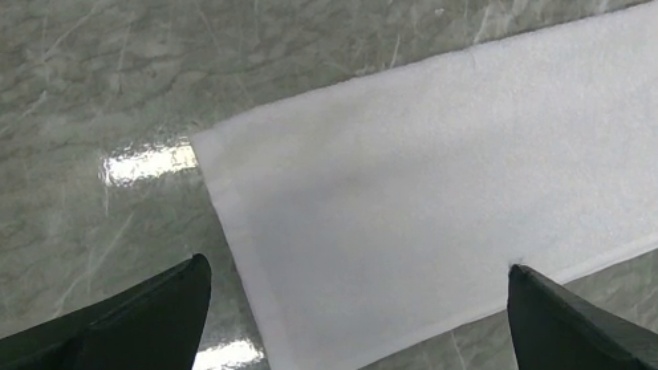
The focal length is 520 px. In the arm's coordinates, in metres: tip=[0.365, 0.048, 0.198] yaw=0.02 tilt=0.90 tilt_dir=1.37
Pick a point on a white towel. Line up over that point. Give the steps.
White towel: pixel (381, 199)
Spot straight below the gripper: (295, 237)
Gap right in the picture ≈ 0.055 m
Gap up in the picture ≈ 0.024 m
Picture right, in the arm's axes = (cos(yaw), sin(yaw)) = (cos(0.02), sin(0.02)) = (1.000, 0.020)
Picture up, in the arm's axes = (-sin(yaw), cos(yaw)) = (-0.020, 1.000)
Move = gap right × picture right + gap up × picture up = 0.055 × (1.000, 0.020) + 0.024 × (-0.020, 1.000) = (0.055, 0.025) m
New position = tip + move = (0.365, 0.048) + (0.055, 0.025) = (0.420, 0.073) m
Length of the move = √(0.055² + 0.025²) = 0.060 m
Lined up before moving (within 0.02 m)? 0.060 ≥ 0.02, so no
